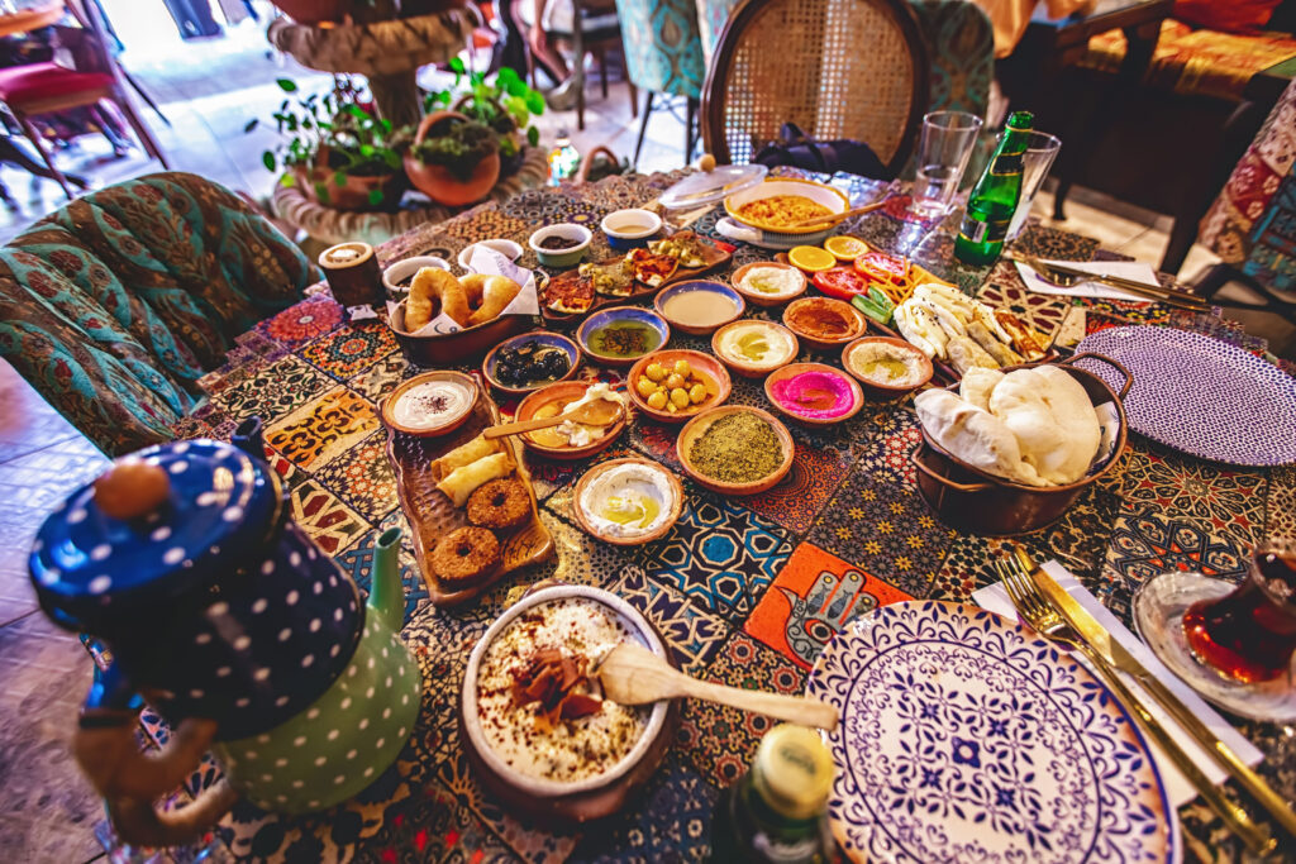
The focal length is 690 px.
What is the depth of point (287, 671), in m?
0.319
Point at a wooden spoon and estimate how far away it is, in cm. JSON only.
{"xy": [670, 685], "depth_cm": 38.0}
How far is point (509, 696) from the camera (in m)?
0.402
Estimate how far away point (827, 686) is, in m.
0.410
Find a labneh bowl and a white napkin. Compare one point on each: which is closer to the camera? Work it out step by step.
Labneh bowl: at (584, 789), depth ≈ 35.7 cm
White napkin: at (1162, 672), depth ≈ 41.6 cm
Depths: 35.7 < 41.6
Closer to the camera: labneh bowl
